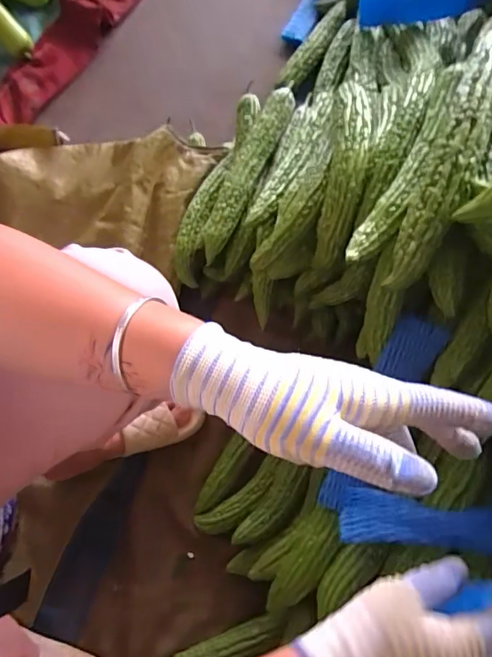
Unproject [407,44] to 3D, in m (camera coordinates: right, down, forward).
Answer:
(0.273, -0.482, 0.814)

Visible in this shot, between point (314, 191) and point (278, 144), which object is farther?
point (278, 144)

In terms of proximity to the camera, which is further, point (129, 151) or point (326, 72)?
point (326, 72)

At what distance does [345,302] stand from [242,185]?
0.231 m

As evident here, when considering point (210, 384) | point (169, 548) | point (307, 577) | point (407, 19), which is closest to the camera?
point (210, 384)

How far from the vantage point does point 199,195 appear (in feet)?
2.518

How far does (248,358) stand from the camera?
0.272 metres

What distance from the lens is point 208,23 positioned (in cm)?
100.0

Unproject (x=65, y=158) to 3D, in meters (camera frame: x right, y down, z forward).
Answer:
(-0.322, -0.304, 0.849)

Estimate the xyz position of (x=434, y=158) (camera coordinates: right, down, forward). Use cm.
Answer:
(18.8, -17.0, 48.1)

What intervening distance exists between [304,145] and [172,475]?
1.682 feet

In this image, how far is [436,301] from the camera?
53.8cm

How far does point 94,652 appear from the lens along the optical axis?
64.6 cm

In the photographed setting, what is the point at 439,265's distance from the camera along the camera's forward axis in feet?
1.680

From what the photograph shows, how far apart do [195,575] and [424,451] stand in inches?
14.63

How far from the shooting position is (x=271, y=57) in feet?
3.304

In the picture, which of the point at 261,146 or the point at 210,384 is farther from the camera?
the point at 261,146

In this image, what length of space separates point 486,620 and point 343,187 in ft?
1.396

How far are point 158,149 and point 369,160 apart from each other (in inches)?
16.27

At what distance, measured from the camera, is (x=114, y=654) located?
0.643 m

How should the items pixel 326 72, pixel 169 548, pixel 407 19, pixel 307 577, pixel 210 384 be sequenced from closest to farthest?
1. pixel 210 384
2. pixel 307 577
3. pixel 169 548
4. pixel 407 19
5. pixel 326 72

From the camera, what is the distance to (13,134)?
0.834m

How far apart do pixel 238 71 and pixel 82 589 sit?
38.73 inches
